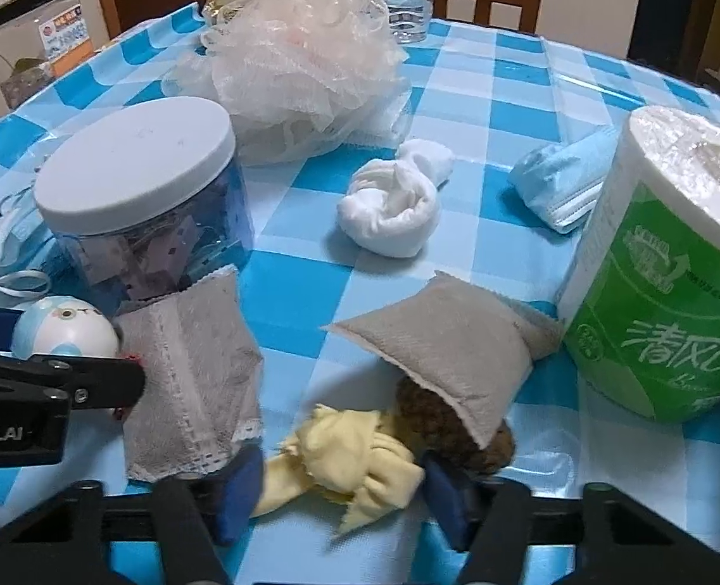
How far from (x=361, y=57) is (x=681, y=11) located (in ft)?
13.284

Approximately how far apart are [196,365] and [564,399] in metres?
0.152

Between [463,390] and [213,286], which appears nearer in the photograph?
[463,390]

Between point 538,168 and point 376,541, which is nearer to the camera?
point 376,541

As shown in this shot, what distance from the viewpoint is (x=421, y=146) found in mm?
266

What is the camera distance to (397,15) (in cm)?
44.3

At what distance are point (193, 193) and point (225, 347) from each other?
65 millimetres

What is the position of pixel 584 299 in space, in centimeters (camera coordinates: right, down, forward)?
(9.2, 0.1, 17.9)

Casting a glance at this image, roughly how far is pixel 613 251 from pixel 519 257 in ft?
0.276

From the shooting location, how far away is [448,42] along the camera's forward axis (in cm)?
47.5

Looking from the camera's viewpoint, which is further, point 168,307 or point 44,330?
point 168,307

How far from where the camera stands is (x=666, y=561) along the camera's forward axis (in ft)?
0.173

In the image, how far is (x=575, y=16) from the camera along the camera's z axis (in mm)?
1614

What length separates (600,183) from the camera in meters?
0.246

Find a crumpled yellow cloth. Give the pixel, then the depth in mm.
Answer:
(348, 461), 127 mm

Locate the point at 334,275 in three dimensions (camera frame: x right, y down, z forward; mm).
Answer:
(-13, -8, 230)

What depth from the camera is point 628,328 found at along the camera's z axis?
156 mm

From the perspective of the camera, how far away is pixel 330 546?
0.477 ft
